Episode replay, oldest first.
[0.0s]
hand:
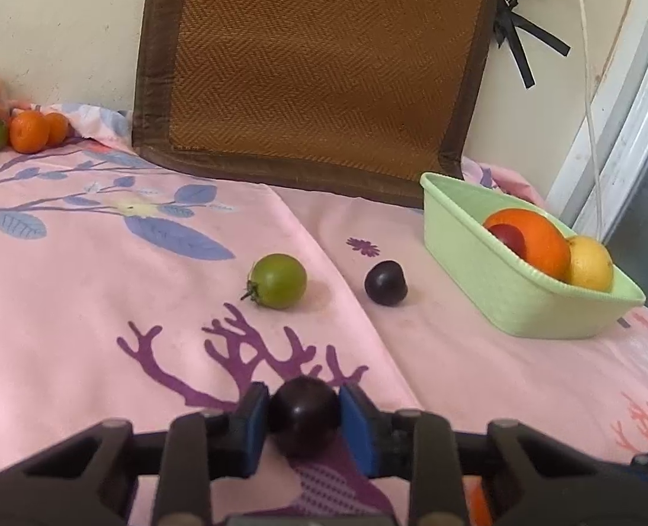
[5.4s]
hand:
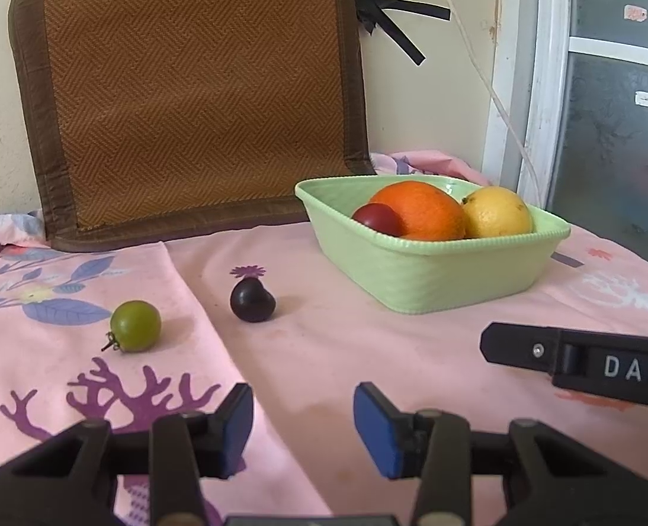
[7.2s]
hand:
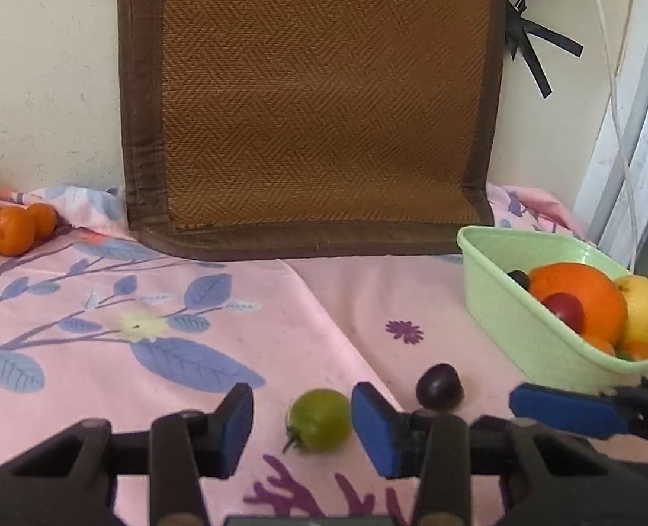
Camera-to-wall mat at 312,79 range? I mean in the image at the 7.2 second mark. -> about 373mm
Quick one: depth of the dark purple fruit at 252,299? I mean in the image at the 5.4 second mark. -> about 248mm
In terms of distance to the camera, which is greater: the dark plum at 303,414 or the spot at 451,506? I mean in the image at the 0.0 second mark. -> the dark plum at 303,414
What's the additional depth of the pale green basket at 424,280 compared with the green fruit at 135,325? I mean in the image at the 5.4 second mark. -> about 41mm
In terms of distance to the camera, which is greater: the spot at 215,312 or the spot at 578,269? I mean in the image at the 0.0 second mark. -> the spot at 578,269
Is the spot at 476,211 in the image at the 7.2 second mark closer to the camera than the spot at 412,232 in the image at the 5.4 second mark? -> no
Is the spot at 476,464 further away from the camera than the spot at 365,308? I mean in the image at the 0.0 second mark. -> no
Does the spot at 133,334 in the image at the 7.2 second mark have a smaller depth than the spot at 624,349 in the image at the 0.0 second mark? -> yes
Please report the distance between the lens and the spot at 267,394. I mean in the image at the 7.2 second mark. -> about 206mm
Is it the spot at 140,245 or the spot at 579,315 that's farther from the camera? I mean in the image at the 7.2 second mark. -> the spot at 140,245
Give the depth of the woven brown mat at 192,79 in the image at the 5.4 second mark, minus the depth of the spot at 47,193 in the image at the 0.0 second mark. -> 172mm
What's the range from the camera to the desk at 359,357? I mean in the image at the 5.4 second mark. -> about 225mm
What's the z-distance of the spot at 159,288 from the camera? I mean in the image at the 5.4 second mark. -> about 285mm
